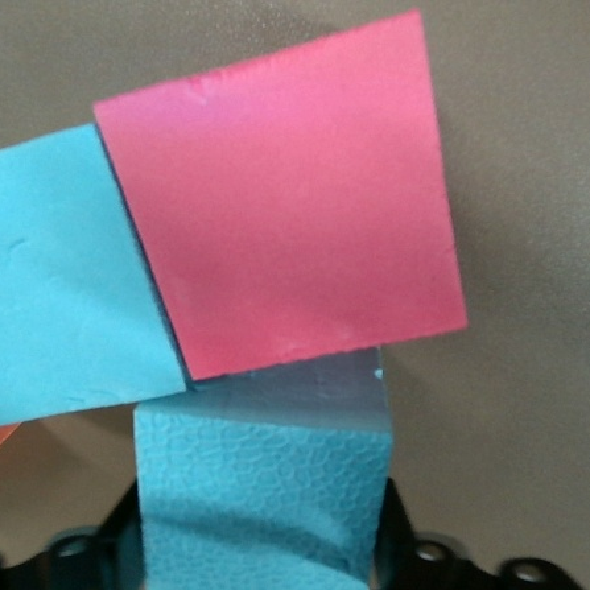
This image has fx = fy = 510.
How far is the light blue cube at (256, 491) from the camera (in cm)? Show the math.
Physical span ≈ 6.0 cm
Edge pixels: (138, 499), (386, 483)
Apparent span = √((386 − 138)² + (499 − 483)²) = 249 px
Depth = focal length × physical span ÷ apparent span = 510 × 6.0 ÷ 249 = 12.3 cm
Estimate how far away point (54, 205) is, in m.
0.101
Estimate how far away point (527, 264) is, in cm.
15.9
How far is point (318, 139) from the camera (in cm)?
9.3
